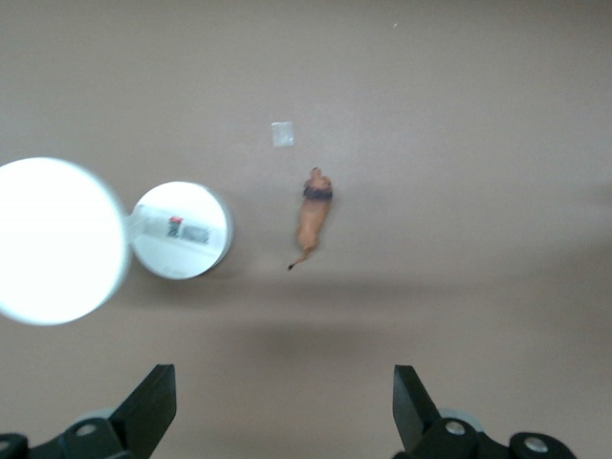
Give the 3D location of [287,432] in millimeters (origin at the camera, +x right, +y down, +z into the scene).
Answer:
(-29, 268, 497)

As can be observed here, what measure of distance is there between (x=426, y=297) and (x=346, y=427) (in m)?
0.205

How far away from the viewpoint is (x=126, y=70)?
18.30 inches

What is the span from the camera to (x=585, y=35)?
0.452 meters

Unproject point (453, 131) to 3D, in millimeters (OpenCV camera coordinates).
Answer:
(182, -128, 464)

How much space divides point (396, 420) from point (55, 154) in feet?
1.708

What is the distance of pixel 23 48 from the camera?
18.31 inches

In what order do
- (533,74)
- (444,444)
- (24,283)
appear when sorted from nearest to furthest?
(444,444) < (24,283) < (533,74)

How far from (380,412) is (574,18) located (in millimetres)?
554

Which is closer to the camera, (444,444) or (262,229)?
(444,444)

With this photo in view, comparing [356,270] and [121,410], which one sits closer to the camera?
[121,410]

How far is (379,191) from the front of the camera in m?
0.471

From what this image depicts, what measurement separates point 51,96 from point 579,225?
69.6 cm

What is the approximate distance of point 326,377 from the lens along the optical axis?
1.608 ft

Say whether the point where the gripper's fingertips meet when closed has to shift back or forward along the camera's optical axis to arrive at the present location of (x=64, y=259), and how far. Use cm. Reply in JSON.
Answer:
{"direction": "forward", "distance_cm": 9.4}

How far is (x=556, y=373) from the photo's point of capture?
484 mm

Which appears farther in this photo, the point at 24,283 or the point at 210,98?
the point at 210,98

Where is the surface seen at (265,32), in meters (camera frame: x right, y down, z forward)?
(-0.054, -0.251, 0.459)

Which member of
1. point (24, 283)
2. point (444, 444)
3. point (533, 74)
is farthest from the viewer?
point (533, 74)

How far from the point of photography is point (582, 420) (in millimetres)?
488

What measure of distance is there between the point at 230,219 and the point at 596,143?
46.9cm

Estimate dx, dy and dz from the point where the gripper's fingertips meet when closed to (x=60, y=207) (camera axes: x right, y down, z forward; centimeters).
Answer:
(-16.2, -8.0, 9.0)

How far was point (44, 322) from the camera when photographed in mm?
263

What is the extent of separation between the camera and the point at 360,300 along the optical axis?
0.482m

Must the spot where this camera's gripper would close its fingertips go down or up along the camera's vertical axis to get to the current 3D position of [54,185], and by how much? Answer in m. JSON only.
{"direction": "up", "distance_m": 0.095}

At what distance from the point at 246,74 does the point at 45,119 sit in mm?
265

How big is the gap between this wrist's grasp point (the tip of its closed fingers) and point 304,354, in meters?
0.338
